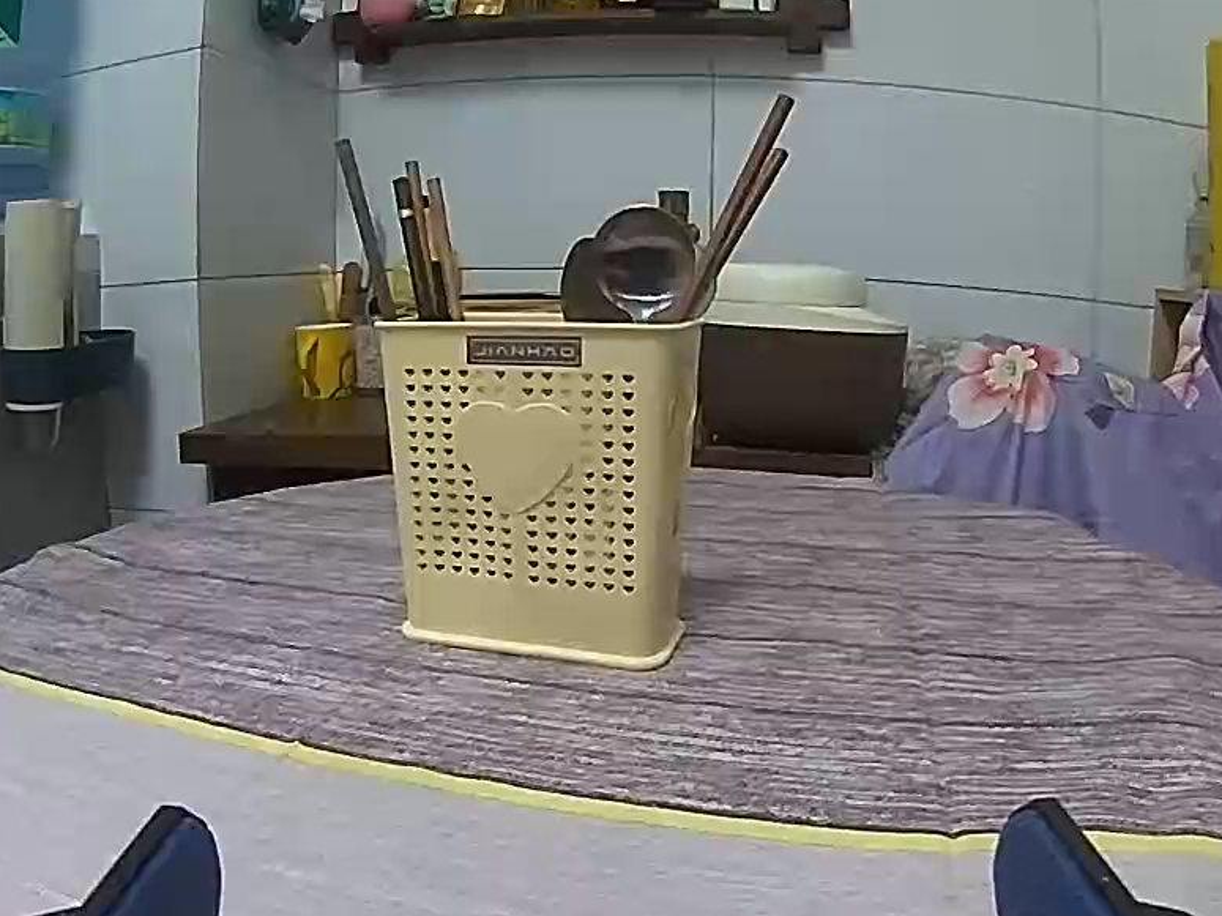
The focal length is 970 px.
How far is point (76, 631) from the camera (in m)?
0.467
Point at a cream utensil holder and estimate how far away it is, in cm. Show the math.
Pixel: (538, 439)
Endpoints: (396, 486), (681, 495)
Apparent size = sqrt((681 - 396)**2 + (495 - 486)**2) = 285 px
Physical size ~ 13.4 cm
Depth = focal length * physical size / apparent size = 970 * 13.4 / 285 = 45.6 cm
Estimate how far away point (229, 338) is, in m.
1.193
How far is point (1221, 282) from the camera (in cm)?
108.9
